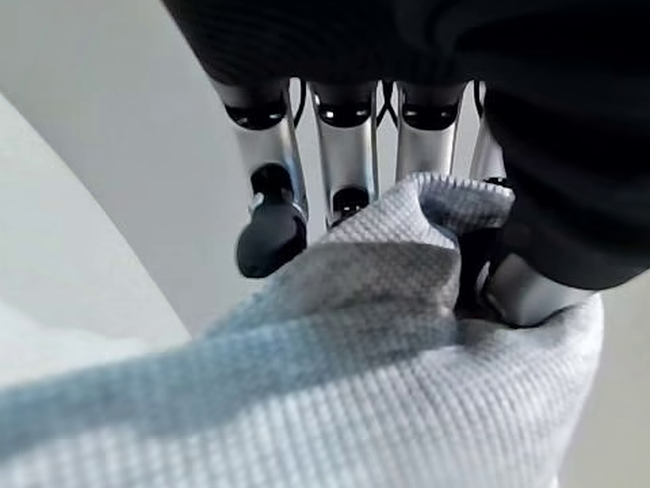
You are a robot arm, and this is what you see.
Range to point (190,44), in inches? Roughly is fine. 3
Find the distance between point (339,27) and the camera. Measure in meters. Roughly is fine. 0.07
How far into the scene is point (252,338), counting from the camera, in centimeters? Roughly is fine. 8
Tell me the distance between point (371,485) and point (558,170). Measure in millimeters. 56
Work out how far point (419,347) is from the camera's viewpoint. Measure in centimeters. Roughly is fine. 8
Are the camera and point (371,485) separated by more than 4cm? yes
